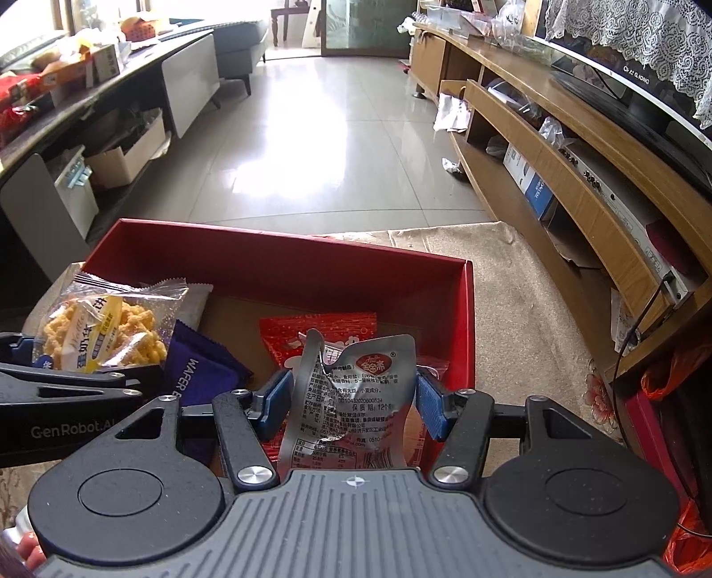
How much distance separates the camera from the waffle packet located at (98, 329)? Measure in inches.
About 5.1 inches

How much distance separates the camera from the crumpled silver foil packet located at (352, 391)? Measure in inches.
About 4.9 inches

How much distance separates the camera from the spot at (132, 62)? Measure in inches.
About 23.2 inches

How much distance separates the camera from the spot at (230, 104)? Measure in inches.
About 48.4 inches

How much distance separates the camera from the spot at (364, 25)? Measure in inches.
About 72.0 inches

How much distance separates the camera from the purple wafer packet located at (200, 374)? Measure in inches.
About 7.7 inches

